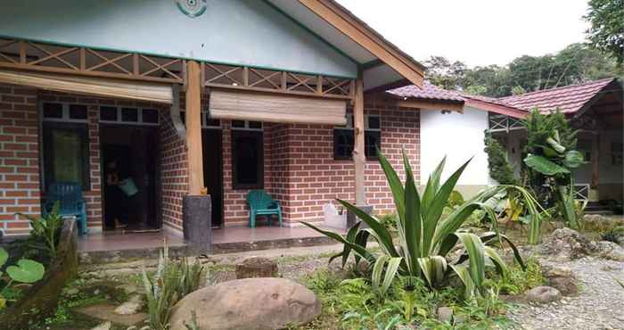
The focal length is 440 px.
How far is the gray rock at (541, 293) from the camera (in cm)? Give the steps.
Opposite edges: (525, 295), (561, 293)
Physical size ≈ 30.8 cm
Size in pixels = √((561 - 525)² + (295 - 293)²) = 36 px
Depth = focal length × physical size / size in pixels = 440 × 30.8 / 36 = 376.4 cm
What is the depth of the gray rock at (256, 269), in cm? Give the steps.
Opposite edges: (235, 268), (277, 266)
Physical size ≈ 40.6 cm
Size in pixels = √((277 - 235)² + (268 - 266)²) = 42 px
Depth = focal length × physical size / size in pixels = 440 × 40.6 / 42 = 425.3 cm
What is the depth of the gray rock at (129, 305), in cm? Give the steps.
Opposite edges: (117, 314), (143, 296)
Physical size ≈ 27.2 cm
Size in pixels = √((143 - 117)² + (314 - 296)²) = 32 px
Depth = focal length × physical size / size in pixels = 440 × 27.2 / 32 = 374.0 cm
